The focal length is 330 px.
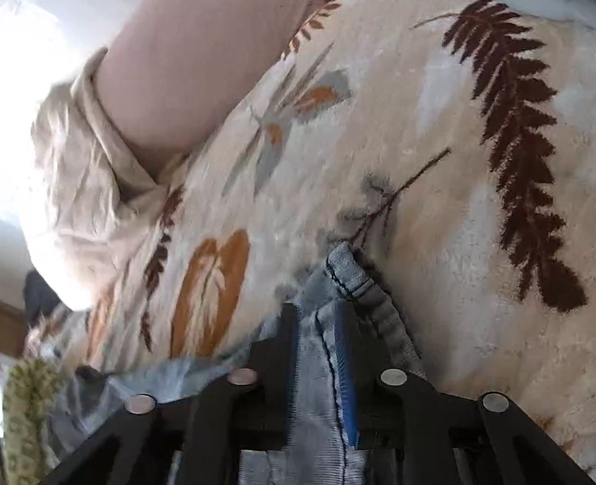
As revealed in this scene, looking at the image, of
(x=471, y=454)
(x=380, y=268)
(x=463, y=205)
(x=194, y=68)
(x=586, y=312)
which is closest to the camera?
(x=471, y=454)

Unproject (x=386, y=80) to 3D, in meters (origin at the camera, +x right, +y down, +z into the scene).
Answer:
(0.069, -0.127, 0.235)

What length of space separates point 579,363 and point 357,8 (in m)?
0.378

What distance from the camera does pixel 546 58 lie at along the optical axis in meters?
0.142

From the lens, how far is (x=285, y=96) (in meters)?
0.332

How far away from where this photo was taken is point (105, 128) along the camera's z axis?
0.440 meters

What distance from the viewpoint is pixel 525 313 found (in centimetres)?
12.2

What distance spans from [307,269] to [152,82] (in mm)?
382

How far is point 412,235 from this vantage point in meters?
0.179

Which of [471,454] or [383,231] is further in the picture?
[383,231]

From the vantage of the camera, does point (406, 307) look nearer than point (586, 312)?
No

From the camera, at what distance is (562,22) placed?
128mm

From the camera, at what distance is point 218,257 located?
0.307 metres

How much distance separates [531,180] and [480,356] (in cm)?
9.1

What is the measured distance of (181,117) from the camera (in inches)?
17.47

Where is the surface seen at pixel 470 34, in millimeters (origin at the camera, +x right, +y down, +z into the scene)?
(128, -154, 189)

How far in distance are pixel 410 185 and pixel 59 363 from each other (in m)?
0.893

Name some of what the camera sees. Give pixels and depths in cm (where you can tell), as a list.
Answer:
- green patterned quilt [27, 407]
- stacked hem [347, 277]: 17.4 cm
